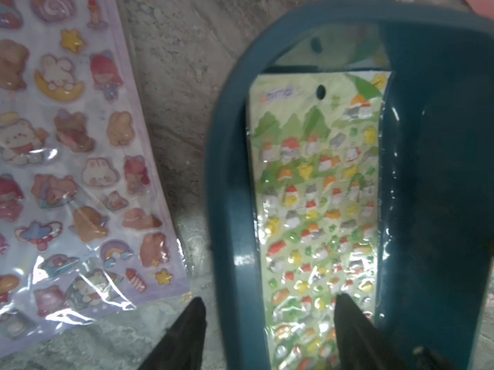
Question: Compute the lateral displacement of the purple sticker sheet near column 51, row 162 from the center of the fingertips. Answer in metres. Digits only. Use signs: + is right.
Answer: -0.100

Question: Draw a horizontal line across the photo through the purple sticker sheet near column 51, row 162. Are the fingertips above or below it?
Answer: below

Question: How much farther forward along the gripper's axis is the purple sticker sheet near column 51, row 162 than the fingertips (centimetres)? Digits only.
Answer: 3.6

